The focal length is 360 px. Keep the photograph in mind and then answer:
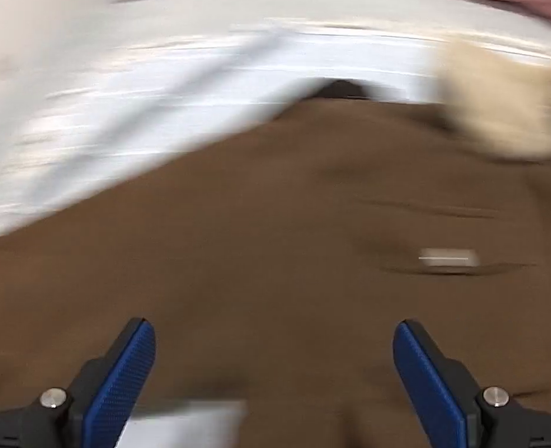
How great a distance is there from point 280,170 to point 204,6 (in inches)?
17.85

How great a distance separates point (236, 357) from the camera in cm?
18.4

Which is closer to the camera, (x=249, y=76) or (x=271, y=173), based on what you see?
(x=271, y=173)

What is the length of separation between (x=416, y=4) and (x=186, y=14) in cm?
37.2

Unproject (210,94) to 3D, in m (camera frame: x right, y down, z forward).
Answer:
(-0.067, -0.134, 0.359)

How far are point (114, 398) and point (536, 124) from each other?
0.312 meters

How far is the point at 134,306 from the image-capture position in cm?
20.5

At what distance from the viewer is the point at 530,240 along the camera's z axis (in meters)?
0.197

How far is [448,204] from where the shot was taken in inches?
8.64

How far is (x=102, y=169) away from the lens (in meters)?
0.307

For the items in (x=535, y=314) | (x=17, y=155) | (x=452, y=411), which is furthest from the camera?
(x=17, y=155)

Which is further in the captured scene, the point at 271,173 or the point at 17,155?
the point at 17,155

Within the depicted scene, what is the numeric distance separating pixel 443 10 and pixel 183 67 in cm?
41.9

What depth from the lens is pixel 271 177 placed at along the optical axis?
235 mm

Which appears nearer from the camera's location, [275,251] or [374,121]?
[275,251]

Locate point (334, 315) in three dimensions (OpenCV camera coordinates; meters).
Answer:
(0.031, 0.049, 0.189)

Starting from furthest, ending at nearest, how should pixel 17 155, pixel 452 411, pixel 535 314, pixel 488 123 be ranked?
pixel 17 155, pixel 488 123, pixel 535 314, pixel 452 411

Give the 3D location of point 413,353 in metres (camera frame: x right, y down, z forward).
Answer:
(0.039, 0.037, 0.094)

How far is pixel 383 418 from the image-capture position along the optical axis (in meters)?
0.160

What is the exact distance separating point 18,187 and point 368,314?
1.117 ft

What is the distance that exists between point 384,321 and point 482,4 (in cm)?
63.1

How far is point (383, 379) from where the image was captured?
0.564ft

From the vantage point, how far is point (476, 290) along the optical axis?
7.40 inches
